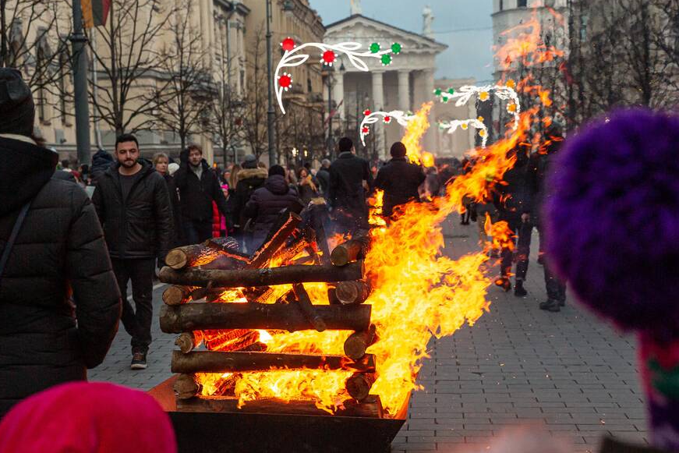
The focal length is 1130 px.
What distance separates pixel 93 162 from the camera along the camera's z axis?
1410 cm

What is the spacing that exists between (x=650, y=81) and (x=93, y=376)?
1659cm

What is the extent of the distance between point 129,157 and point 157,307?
5.10 m

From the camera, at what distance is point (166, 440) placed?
6.47ft

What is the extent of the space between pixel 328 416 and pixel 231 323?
0.71 metres

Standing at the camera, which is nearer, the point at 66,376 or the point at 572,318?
the point at 66,376

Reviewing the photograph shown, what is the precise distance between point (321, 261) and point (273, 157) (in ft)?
122

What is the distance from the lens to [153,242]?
32.0ft

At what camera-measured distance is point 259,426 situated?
5.79 meters

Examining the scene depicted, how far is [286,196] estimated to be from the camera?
1234cm

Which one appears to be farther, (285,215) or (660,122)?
(285,215)

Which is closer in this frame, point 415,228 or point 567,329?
point 415,228

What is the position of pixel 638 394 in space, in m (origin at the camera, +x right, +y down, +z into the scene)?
(2.17, 1.21, 8.19)

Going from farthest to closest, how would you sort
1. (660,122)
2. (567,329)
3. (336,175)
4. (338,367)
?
1. (336,175)
2. (567,329)
3. (338,367)
4. (660,122)

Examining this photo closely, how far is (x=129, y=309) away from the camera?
10.1 meters

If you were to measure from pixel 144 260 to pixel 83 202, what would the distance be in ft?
19.3

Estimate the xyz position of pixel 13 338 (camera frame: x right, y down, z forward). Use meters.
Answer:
(-1.12, 0.38, 3.83)

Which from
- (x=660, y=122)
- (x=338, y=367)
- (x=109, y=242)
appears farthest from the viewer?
(x=109, y=242)

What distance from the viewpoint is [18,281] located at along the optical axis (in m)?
3.84

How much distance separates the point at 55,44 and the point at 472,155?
78.5 feet

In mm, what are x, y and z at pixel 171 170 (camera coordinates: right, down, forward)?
(-2993, -1003, 20042)

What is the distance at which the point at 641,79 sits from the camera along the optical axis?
2302 cm

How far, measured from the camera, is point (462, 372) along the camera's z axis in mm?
9453
